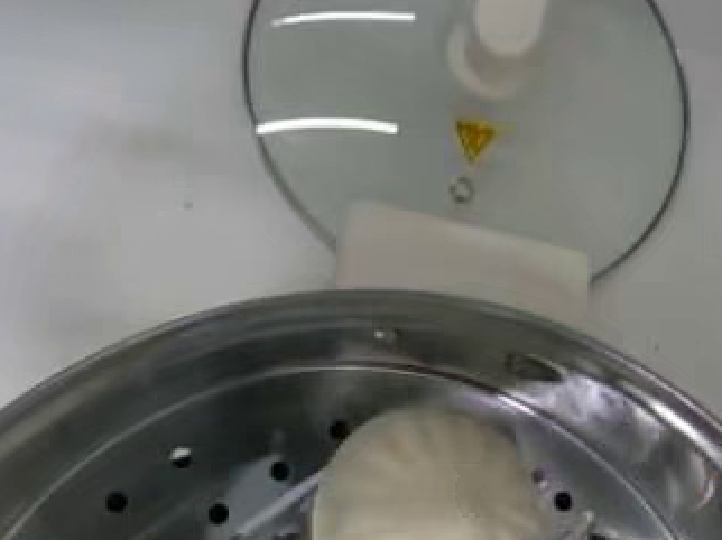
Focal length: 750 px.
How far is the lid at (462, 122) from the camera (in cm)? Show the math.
True size ≈ 28.6 cm
Endpoints: (252, 122), (687, 122)
Size in pixels = 687 − 252 = 435 px
Distance = focal length × true size ÷ size in pixels = 750 × 28.6 ÷ 435 = 49.3 cm
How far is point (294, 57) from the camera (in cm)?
45.9
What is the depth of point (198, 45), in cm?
45.0
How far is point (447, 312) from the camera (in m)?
0.215
